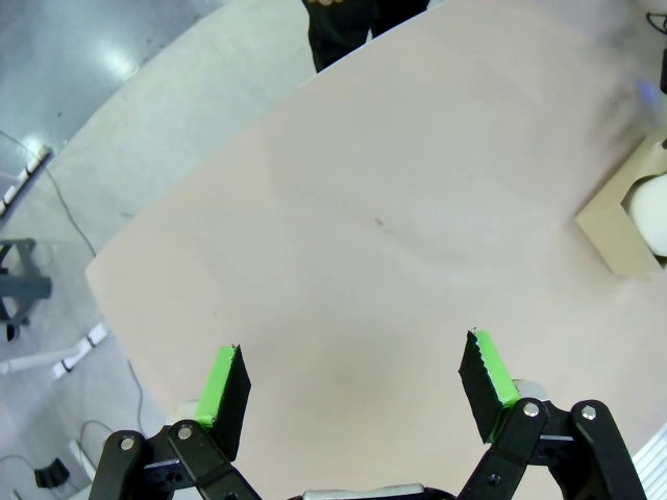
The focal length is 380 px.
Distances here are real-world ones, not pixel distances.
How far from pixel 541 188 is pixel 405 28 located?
0.240 m

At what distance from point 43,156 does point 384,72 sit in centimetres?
199.4

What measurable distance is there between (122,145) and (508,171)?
5.371 ft

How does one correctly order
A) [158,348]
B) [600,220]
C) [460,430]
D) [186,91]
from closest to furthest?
[600,220]
[460,430]
[158,348]
[186,91]

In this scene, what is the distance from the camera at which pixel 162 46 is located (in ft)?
4.866

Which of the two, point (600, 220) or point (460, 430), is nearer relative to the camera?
point (600, 220)

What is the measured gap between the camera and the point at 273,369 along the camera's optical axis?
1.237ft

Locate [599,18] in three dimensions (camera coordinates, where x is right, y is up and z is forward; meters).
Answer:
(0.373, 0.332, 0.355)

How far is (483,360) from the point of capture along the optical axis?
0.117 metres

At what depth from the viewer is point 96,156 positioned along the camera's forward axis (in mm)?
1489

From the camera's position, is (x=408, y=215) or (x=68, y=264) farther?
(x=68, y=264)

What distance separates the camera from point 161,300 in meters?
0.399

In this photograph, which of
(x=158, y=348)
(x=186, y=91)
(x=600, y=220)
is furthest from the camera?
(x=186, y=91)

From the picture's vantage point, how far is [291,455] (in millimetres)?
367

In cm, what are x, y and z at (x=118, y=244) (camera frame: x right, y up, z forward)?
(-26.3, 1.4, 41.1)

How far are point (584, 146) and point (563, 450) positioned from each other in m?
0.391

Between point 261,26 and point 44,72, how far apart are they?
1.449 m

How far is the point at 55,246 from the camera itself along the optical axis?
149.7cm

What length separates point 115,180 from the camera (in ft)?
4.810

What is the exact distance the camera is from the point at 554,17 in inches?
14.33

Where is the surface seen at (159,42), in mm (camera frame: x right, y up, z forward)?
(-837, 1030, 1488)

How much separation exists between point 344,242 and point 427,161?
11.9 centimetres
